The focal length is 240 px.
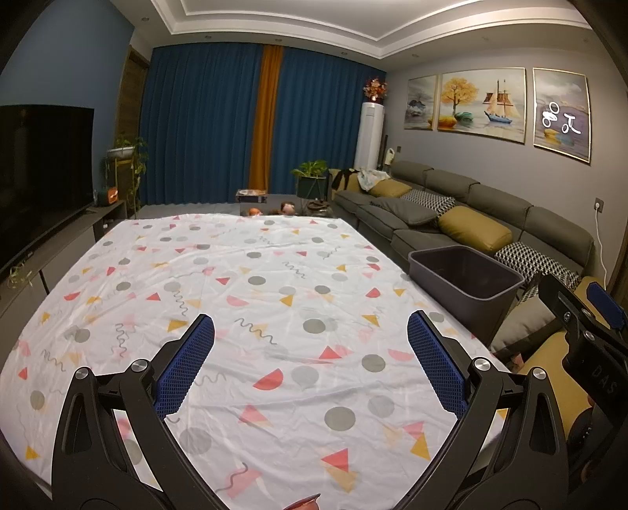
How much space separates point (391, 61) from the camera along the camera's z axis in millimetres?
2522

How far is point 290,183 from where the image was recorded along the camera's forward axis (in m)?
3.42

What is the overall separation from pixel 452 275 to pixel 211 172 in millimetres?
3216

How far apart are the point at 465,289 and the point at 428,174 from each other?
2221 mm

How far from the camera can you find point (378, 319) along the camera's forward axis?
36.3 cm

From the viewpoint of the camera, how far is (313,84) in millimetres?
2892

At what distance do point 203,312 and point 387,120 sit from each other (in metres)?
3.85

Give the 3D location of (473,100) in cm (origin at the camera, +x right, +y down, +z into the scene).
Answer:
(170.4, -157.8, 170.7)

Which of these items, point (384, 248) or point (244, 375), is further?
point (384, 248)

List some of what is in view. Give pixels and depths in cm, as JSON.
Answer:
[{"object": "table", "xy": [254, 283], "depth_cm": 41.6}]

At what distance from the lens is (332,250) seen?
593 mm

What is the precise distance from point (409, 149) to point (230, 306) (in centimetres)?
326.8

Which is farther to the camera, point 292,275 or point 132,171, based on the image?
point 132,171

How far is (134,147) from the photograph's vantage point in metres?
1.73

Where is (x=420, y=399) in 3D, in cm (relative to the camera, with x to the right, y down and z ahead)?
(12.9, 17.7, 22.1)

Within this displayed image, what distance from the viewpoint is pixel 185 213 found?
2690 millimetres

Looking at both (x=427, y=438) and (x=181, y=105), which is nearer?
(x=427, y=438)

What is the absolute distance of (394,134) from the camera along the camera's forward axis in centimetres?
313.0
